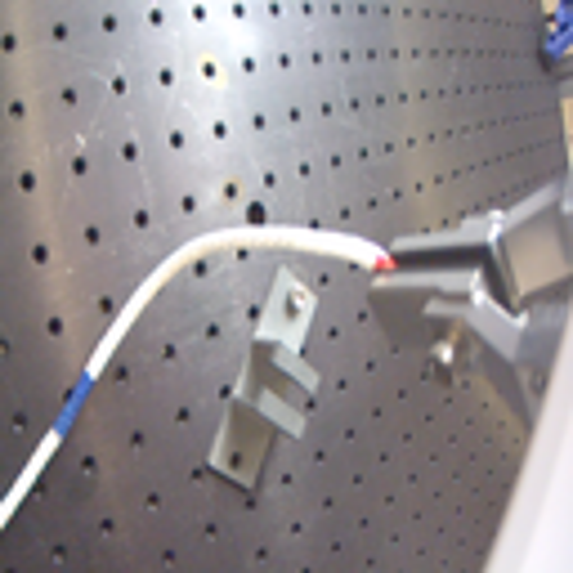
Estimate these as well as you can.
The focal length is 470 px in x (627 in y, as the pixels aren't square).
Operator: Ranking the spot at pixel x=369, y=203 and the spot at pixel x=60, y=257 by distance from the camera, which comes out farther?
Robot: The spot at pixel x=369, y=203 is more distant.
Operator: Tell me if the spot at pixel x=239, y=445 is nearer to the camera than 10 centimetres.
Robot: No
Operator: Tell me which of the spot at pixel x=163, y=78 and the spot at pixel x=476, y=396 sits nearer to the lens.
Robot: The spot at pixel x=163, y=78 is nearer.
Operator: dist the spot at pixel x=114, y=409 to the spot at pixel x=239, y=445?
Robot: approx 6.8 centimetres
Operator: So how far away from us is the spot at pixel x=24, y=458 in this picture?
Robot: I'd estimate 18.0 centimetres.
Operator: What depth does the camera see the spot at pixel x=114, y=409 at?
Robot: That's 20.4 centimetres.
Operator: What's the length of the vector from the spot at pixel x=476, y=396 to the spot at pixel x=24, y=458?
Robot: It's about 33.3 centimetres.
